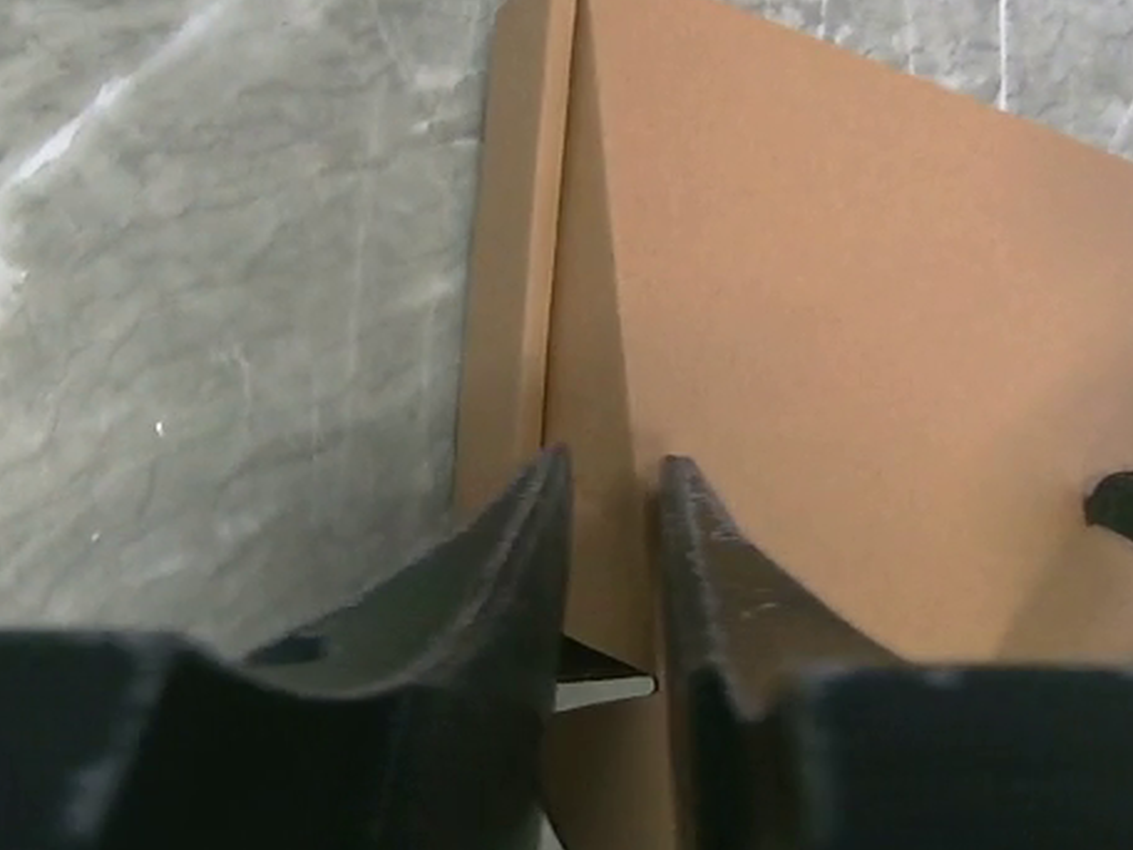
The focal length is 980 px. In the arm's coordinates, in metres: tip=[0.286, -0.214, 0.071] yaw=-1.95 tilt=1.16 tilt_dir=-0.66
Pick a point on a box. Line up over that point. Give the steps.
Box: pixel (773, 259)
Where the gripper would land: (572, 479)
Error right in the image ≈ 0.039 m
Error up in the image ≈ 0.043 m
Image right, in the arm's axes = (cos(yaw), sin(yaw)) = (cos(-1.95), sin(-1.95)) = (-0.370, -0.929)
Image up, in the arm's axes = (-sin(yaw), cos(yaw)) = (0.929, -0.370)
Move = error right × image right + error up × image up = 0.039 × (-0.370, -0.929) + 0.043 × (0.929, -0.370) = (0.026, -0.052) m
New position = tip + move = (0.286, -0.214) + (0.026, -0.052) = (0.312, -0.266) m
Distance to move = √(0.026² + (-0.052)²) = 0.058 m
Lined up before the move (within 0.02 m)? 0.058 ≥ 0.02, so no
